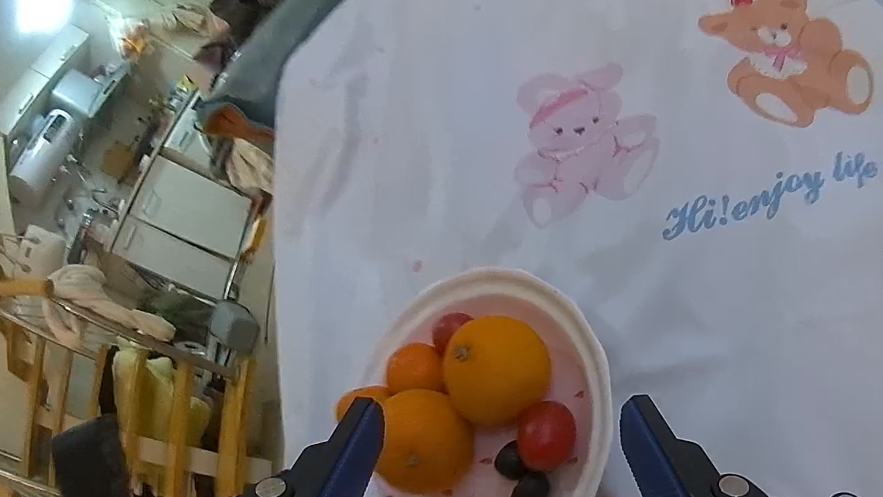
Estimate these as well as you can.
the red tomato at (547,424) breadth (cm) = 3.0
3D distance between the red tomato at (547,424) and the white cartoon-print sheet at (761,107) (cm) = 22.2
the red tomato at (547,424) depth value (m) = 0.205
